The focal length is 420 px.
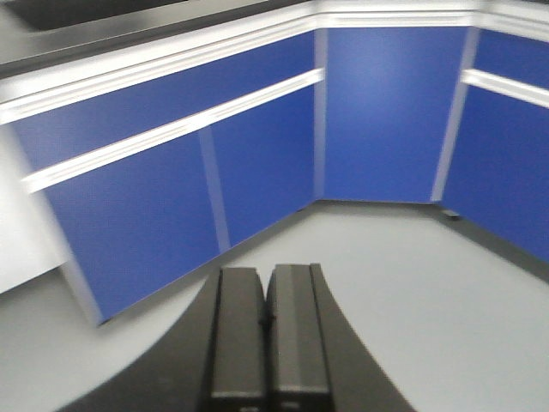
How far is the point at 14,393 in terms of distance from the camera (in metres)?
1.016

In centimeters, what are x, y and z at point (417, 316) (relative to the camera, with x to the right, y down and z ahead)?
(40.4, 33.9, 112.8)

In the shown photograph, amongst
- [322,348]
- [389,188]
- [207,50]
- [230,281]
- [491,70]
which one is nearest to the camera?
[322,348]

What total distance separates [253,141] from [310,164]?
26.6cm

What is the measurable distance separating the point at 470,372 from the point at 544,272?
1.396 ft

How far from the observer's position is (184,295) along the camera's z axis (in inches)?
48.16

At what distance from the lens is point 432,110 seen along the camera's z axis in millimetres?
1201

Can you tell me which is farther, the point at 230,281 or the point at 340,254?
the point at 340,254

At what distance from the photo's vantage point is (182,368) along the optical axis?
75 millimetres

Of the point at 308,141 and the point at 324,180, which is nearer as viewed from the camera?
the point at 308,141

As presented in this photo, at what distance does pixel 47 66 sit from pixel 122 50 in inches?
5.27

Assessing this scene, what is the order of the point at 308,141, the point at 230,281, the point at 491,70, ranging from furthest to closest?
the point at 308,141, the point at 491,70, the point at 230,281

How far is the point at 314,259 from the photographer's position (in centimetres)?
131.9

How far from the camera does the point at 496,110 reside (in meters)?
1.101

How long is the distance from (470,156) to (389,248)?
1.181 feet

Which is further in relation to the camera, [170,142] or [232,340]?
[170,142]

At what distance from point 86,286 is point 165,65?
53.8 centimetres

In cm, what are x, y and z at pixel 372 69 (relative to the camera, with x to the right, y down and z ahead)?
(29.3, -32.3, 114.9)

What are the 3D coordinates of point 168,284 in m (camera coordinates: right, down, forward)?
(-0.262, 0.263, 1.158)

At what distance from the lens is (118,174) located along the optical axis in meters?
0.915

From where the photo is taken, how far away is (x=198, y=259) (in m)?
1.189

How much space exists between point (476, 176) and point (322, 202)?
1.669 feet

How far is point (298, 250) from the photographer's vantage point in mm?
1353
